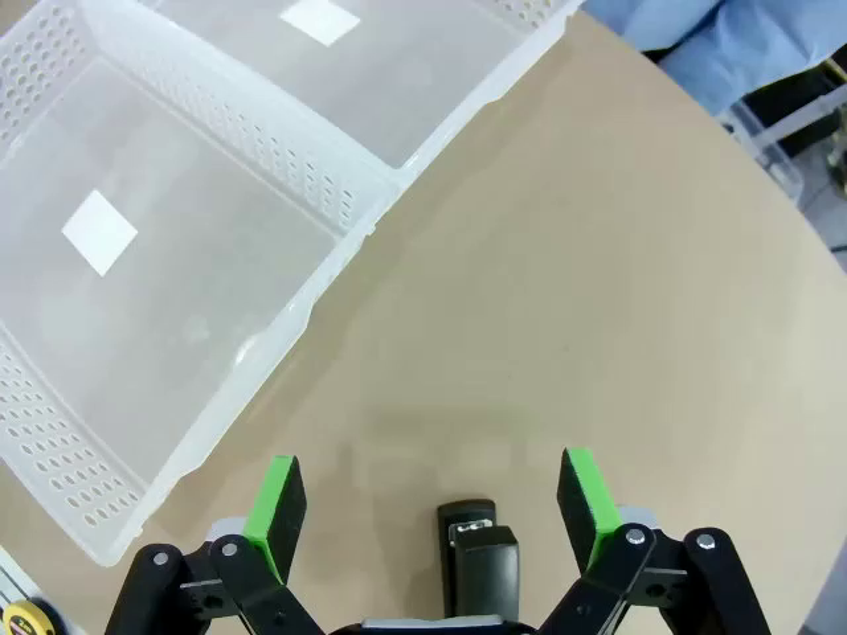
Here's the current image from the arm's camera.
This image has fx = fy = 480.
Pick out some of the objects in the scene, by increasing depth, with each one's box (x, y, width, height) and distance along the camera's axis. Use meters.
clear plastic bin: [0, 0, 577, 565]; 0.254 m
clear plastic bin: [148, 0, 433, 185]; 0.288 m

